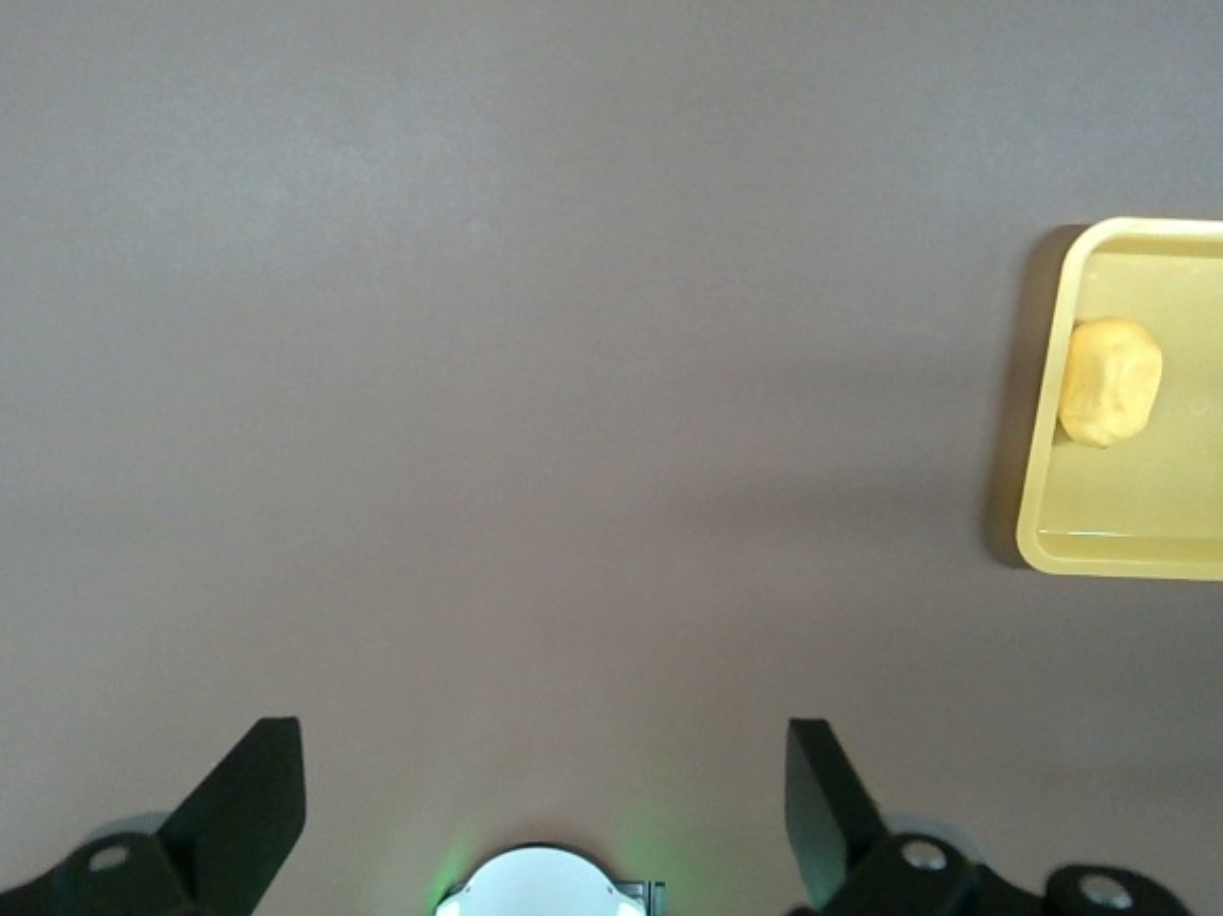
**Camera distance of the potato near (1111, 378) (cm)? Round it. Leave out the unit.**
57

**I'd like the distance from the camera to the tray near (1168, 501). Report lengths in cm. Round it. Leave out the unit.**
63

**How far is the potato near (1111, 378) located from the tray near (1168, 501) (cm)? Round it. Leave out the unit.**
14

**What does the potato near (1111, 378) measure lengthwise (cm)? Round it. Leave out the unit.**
9

